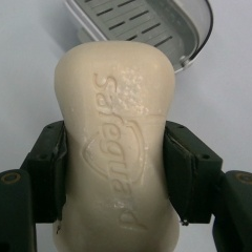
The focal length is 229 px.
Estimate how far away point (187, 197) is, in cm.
7.0
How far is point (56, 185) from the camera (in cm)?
7.1
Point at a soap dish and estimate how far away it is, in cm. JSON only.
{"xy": [187, 31], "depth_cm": 20.3}
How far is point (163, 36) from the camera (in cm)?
20.8
